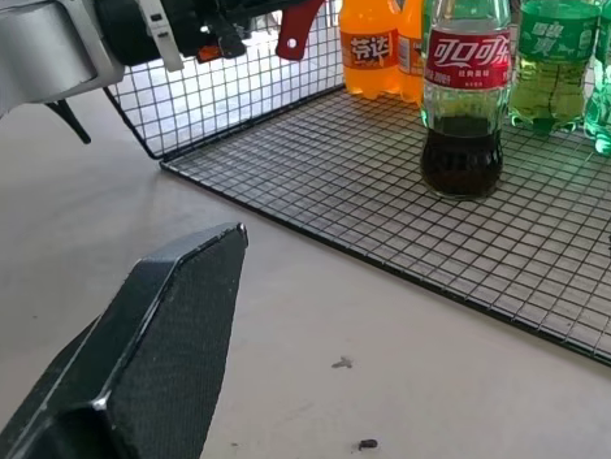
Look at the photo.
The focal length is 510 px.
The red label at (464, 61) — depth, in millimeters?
Approx. 300 mm
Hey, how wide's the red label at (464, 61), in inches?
Approx. 1.2 in
